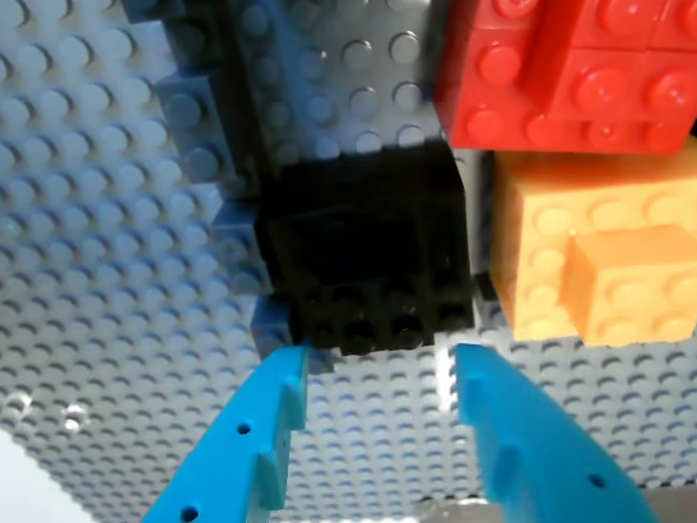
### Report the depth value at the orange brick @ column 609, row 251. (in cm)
About 6.8 centimetres.

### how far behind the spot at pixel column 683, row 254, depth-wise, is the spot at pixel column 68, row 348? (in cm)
That's about 5.3 centimetres.

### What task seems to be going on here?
A gripper seems to be getting ready to pick up or place toy bricks on a studded baseplate.

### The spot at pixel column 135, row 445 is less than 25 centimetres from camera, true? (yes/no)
Yes.

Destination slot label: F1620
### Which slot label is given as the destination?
The destination slot label is F1620.

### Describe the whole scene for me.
A grey studded baseplate fills most of the view, with black, red and yellow-orange toy brick structures on it and a line of dark grey bricks to the left of the black one. Two blue gripper fingers reach in from the bottom edge, on either side of the space below the black structure.

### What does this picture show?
It shows a close view of blue gripper fingers near colourful toy brick structures on a grey studded plate.

